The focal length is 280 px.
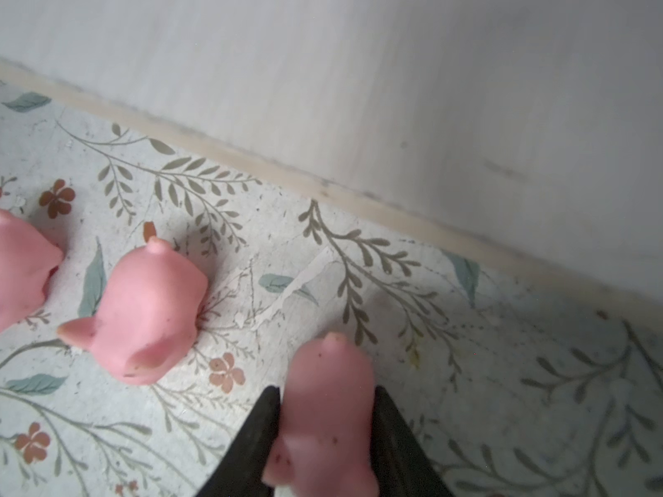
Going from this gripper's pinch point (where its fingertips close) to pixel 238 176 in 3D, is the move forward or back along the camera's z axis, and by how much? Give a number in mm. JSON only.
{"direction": "forward", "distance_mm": 18}

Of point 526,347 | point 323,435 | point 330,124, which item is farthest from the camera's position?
point 526,347

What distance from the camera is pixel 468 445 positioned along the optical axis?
98 mm

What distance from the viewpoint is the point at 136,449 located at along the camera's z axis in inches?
4.32

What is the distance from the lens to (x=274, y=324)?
0.353 feet

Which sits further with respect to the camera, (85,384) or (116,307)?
(85,384)

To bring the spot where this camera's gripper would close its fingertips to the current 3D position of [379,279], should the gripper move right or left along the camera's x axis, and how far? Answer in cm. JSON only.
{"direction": "right", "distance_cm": 2.1}

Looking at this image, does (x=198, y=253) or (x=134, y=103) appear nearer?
(x=134, y=103)

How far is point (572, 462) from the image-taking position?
9.5 cm

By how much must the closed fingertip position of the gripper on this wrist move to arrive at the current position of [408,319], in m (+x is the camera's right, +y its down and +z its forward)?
(0.031, -0.024, 0.007)

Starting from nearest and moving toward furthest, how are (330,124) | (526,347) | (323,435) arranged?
(330,124), (323,435), (526,347)

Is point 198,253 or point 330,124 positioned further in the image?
point 198,253

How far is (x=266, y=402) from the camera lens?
0.275 feet

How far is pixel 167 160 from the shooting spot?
11.7 centimetres

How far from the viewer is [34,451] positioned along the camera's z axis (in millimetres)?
114

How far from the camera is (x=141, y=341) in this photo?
0.09 meters

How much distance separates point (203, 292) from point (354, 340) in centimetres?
5.9

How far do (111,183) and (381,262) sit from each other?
11.9 cm

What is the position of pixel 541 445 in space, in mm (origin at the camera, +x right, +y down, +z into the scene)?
(70, 61, 96)

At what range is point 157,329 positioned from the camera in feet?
0.29

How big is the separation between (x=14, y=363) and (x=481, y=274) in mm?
194

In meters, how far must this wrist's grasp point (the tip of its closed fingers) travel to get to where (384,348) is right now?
0.03

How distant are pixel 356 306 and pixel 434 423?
46 mm

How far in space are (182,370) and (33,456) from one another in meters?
0.07

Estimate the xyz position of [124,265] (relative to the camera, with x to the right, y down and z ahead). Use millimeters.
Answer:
(-68, 5, 90)

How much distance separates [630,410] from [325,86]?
0.13 meters

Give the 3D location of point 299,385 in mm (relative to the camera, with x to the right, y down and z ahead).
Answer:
(-10, 38, 83)
